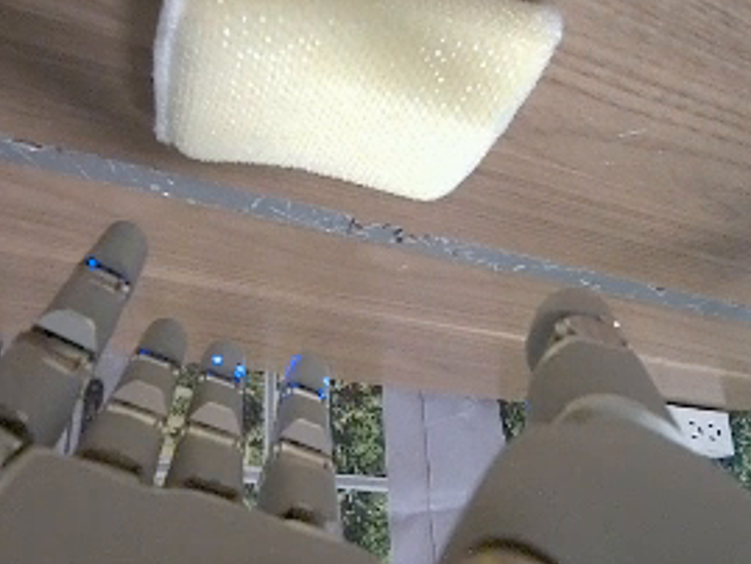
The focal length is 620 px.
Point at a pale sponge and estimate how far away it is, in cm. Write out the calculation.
Location: (350, 68)
Edge pixels: (158, 37), (521, 102)
Apparent size = sqrt((521 - 158)**2 + (102 - 37)**2) = 369 px
Actual size ~ 10.5 cm
Depth = focal length * actual size / apparent size = 620 * 10.5 / 369 = 17.6 cm
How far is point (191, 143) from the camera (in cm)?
19.8
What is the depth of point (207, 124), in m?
0.19
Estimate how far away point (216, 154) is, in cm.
20.5
